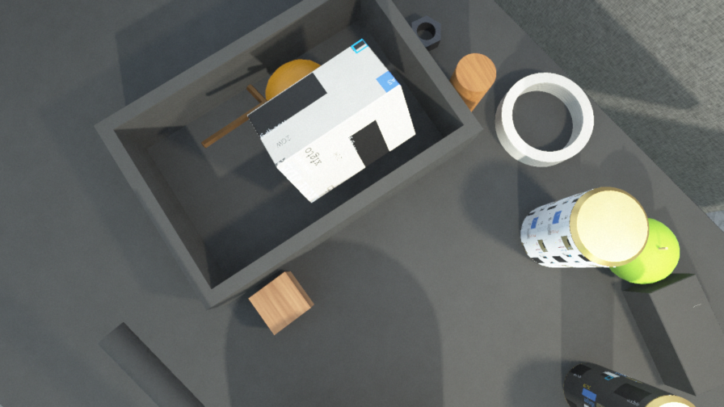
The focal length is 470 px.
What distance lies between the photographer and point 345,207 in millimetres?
427

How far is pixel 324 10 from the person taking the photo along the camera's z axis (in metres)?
0.467

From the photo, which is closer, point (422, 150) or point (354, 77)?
point (354, 77)

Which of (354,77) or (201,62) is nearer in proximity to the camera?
(354,77)

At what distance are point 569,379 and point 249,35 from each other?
462 mm

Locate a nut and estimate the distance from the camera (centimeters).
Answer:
(431, 28), 52.2 centimeters

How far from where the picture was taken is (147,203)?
423mm

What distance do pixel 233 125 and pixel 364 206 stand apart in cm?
14.5

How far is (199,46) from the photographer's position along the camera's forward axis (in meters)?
0.524

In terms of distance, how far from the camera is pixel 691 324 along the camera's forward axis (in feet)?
1.465

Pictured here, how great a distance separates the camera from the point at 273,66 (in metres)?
0.507

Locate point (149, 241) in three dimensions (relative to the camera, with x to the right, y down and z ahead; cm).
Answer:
(-22.3, 4.0, 49.3)

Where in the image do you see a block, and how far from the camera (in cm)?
(281, 301), 44.6 cm

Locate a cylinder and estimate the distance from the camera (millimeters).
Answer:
(473, 78), 433 millimeters

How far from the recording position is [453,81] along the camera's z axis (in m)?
0.445

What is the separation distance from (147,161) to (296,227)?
0.535 feet

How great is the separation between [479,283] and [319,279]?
168 mm

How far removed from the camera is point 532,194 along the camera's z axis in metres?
0.509

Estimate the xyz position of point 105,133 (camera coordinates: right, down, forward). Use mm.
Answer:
(-235, -64, 431)

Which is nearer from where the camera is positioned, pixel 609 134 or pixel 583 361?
pixel 583 361
